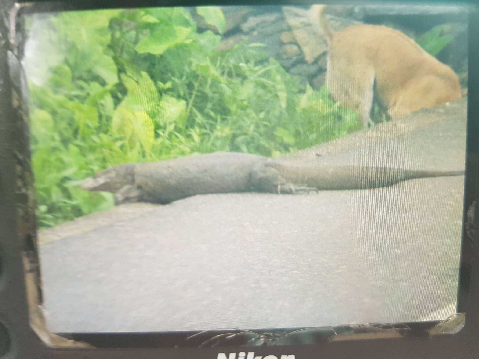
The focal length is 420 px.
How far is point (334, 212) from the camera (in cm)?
6.1
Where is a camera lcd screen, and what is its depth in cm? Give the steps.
Location: (247, 164)
Opposite edges: (36, 171), (465, 154)
Size in the image = √((465 − 36)² + (171 − 154)²) = 429 px
Actual size ≈ 6.1 cm
Depth = focal length × actual size / size in the image = 420 × 6.1 / 429 = 6.0 cm
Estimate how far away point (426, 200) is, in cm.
6.2
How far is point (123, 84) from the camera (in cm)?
5.8
